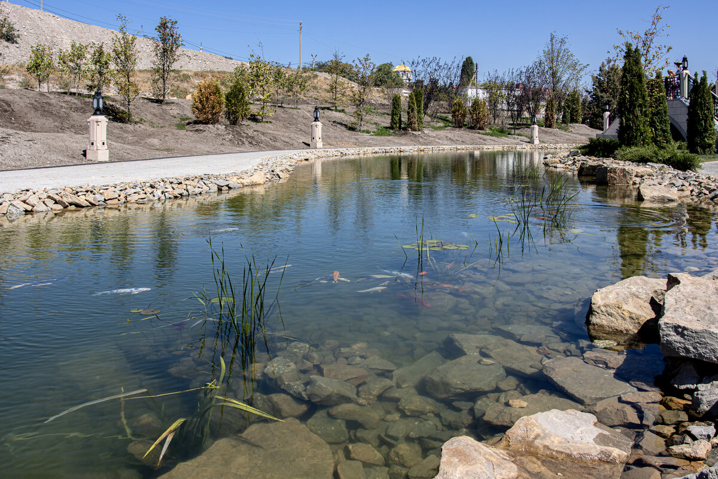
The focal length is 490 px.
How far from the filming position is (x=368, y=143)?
29297 millimetres

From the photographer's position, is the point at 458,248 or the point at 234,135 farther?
the point at 234,135

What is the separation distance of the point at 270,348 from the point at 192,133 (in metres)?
21.3

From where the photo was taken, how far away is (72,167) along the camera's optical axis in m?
13.7

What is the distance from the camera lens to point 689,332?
288 cm

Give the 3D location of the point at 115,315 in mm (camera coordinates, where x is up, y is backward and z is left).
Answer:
(-649, -4164, 2090)

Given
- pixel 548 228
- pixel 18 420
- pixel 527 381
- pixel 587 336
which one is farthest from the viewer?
pixel 548 228

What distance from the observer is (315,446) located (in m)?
2.60

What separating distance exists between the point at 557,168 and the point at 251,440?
18.4 metres

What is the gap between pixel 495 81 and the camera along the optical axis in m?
44.3

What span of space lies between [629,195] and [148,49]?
165 feet

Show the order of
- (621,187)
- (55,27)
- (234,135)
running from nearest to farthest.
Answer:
(621,187), (234,135), (55,27)

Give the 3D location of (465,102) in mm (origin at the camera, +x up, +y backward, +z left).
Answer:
(13024, -46062, -10129)

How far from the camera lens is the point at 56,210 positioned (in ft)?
29.3

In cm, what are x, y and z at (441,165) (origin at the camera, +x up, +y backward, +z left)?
(291, -1909, -326)

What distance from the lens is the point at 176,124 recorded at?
79.8ft

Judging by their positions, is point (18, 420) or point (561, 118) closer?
point (18, 420)

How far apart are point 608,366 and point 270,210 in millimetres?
6672

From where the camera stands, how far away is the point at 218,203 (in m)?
9.77

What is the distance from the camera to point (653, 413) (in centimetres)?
280

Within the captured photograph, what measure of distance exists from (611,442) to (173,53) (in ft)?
95.2

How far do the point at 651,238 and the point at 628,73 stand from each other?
11794 millimetres
